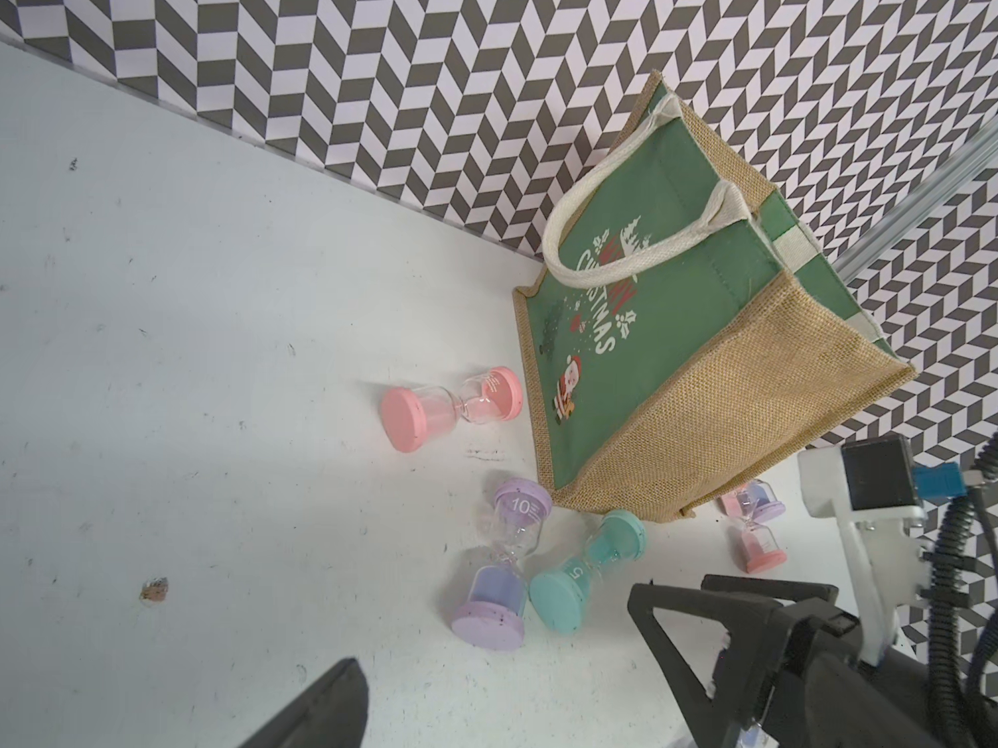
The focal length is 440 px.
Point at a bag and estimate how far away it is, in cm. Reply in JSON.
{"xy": [703, 346], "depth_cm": 26.9}
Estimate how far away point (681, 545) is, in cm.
43.8
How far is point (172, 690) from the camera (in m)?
0.199
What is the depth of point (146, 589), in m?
0.211
